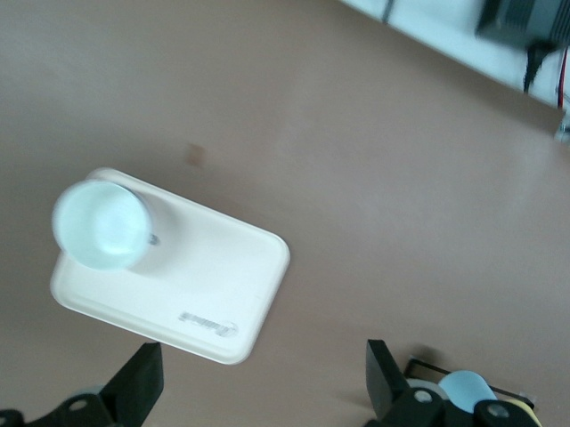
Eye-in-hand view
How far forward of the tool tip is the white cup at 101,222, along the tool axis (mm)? 329
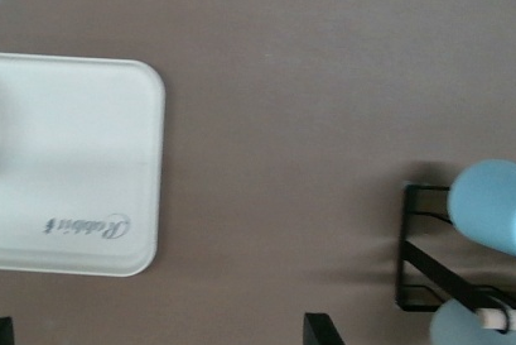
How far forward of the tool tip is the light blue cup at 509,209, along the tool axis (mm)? 194
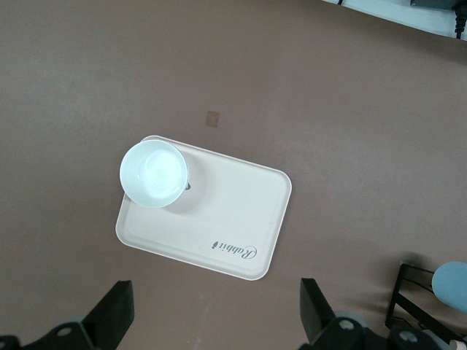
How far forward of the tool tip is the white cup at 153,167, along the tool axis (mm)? 374
